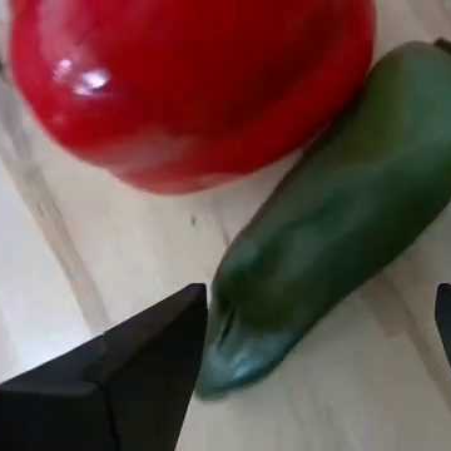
<question>Q: how far are the fingertips from the red pepper?
A. 0.169 m
B. 0.063 m
C. 0.103 m</question>
<answer>B</answer>
